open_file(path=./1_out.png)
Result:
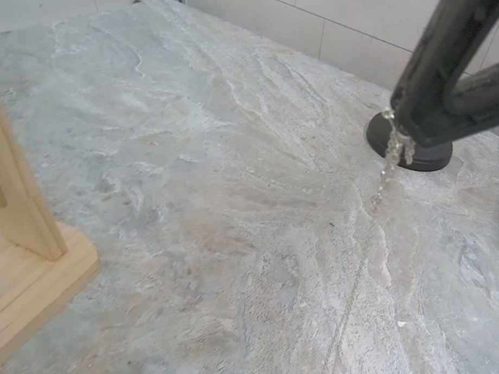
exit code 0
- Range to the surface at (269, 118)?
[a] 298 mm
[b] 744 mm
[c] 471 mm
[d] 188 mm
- c
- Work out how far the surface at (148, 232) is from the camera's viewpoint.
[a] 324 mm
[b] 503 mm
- a
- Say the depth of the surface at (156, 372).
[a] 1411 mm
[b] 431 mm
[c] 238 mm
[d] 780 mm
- c
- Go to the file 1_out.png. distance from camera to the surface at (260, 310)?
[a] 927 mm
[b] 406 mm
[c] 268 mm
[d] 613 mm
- c
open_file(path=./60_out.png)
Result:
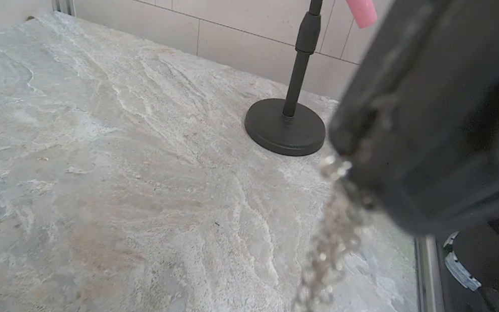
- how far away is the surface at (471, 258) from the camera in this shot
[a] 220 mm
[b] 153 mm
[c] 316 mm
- c
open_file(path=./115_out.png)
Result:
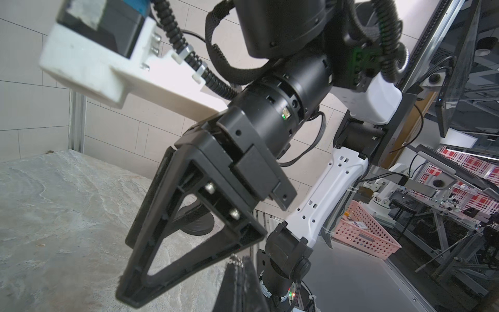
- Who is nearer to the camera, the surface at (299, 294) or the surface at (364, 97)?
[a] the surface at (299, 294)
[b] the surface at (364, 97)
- b
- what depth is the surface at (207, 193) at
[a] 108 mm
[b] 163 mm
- a
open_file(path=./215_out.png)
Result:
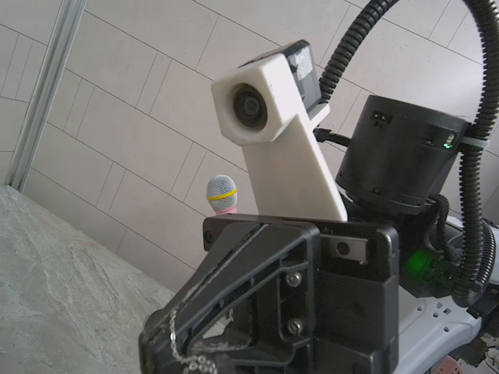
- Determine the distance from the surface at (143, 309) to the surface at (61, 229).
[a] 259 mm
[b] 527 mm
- a
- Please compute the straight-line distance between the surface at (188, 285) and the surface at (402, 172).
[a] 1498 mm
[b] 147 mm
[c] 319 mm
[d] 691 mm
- b
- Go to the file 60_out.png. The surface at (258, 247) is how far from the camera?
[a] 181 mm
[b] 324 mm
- b
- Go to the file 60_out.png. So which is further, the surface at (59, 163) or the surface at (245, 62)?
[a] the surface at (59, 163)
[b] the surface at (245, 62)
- b
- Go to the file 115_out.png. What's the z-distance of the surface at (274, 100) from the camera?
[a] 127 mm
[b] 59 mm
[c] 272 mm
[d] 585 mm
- a
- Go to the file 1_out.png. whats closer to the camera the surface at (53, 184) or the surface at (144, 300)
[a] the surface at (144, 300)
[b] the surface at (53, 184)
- a
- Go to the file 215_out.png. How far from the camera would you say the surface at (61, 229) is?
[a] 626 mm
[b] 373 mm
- a
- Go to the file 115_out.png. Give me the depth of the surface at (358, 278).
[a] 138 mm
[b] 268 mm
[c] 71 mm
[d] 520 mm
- d
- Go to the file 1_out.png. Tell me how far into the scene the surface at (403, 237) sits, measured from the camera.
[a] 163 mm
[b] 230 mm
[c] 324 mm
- c
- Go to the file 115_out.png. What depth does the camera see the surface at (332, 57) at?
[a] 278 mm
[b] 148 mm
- b
